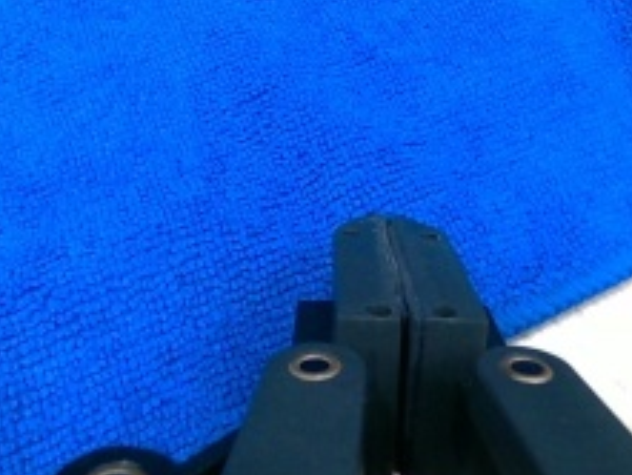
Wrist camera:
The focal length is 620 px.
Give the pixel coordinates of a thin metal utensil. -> No thin metal utensil visible.
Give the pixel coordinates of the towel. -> 84,121
